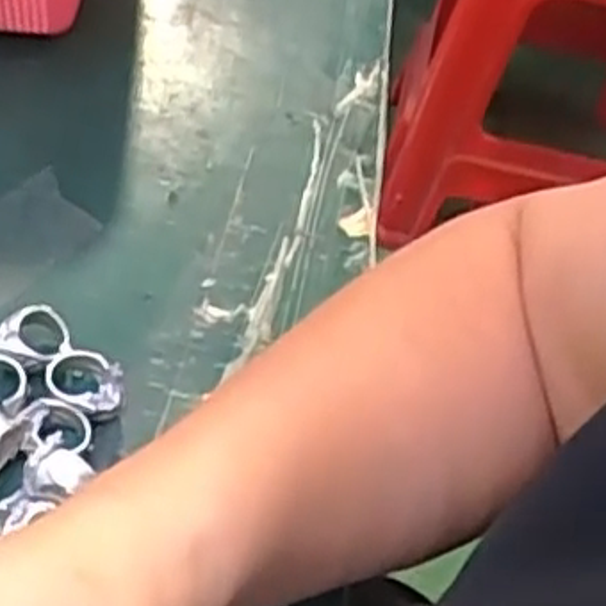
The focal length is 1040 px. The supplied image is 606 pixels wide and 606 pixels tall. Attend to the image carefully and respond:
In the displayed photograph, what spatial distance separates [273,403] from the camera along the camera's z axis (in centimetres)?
30.0

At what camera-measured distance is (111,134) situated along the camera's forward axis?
0.467 m

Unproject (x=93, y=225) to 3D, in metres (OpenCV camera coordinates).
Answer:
(-0.087, -0.032, 0.427)

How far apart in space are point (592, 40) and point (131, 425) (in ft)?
4.177

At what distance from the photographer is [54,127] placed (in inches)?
17.97

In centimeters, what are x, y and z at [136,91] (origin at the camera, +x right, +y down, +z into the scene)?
(-7.9, -10.1, 49.1)

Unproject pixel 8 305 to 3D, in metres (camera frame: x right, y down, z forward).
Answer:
(-0.113, 0.001, 0.389)

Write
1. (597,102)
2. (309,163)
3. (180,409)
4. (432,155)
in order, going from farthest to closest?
(597,102) > (432,155) > (309,163) > (180,409)

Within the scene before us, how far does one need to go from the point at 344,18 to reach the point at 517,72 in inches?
41.72

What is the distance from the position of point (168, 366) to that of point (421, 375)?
111 mm

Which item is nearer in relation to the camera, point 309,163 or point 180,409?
point 180,409

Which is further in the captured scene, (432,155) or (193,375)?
(432,155)

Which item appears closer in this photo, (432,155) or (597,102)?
(432,155)

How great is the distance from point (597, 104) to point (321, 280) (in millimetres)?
1385

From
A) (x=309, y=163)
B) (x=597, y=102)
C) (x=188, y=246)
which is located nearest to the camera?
(x=188, y=246)

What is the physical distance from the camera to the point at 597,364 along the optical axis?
31.5 centimetres

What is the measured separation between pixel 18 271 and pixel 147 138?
99 millimetres

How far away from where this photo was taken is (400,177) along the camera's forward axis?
1.471 meters

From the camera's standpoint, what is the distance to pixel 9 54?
488mm

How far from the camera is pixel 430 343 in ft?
1.087

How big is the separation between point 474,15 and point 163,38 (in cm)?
88.3

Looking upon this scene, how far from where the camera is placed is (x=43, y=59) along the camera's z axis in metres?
0.493

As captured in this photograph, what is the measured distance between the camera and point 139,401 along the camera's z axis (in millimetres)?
378
